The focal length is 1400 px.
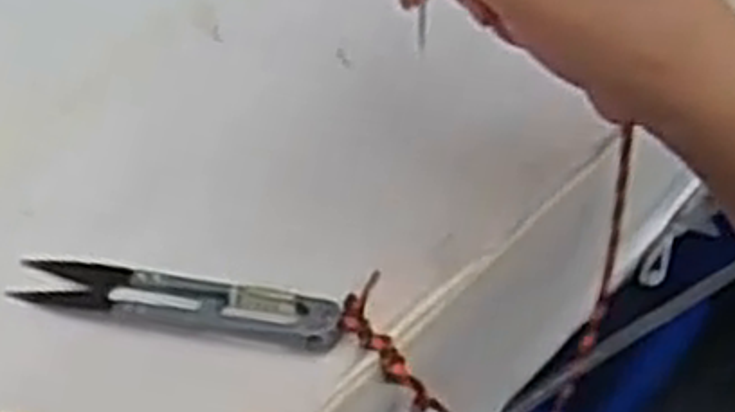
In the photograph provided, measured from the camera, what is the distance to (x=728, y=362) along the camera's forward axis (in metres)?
1.354

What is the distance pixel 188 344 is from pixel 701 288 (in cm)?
40.6

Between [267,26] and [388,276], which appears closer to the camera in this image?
[388,276]

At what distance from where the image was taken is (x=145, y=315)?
0.432 meters

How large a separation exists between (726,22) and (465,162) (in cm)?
11.3

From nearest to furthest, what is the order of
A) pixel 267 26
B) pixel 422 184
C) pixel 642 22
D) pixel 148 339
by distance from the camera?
pixel 642 22 < pixel 148 339 < pixel 422 184 < pixel 267 26

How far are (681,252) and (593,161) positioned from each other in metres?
0.242

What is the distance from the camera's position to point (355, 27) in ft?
1.730

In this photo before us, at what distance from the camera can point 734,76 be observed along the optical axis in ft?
1.317

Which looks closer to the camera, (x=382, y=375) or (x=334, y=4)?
(x=382, y=375)

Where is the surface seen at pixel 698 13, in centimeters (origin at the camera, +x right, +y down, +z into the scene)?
(9.3, -5.4, 39.9)

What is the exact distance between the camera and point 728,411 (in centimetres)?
136.9

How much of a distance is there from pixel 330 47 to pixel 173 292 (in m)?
0.131

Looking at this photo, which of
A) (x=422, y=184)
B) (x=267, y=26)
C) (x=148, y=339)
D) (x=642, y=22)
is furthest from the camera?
(x=267, y=26)

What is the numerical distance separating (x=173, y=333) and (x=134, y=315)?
0.014m

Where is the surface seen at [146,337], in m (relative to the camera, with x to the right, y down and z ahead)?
(-0.068, 0.041, 0.431)

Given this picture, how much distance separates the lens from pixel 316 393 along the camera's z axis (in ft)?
1.395

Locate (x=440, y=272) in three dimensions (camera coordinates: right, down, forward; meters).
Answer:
(0.024, 0.022, 0.457)

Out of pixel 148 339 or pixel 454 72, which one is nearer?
pixel 148 339

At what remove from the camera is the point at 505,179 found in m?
0.486

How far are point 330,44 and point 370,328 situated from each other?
0.141 meters

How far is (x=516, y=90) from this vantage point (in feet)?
1.684

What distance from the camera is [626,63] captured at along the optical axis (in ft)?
1.285
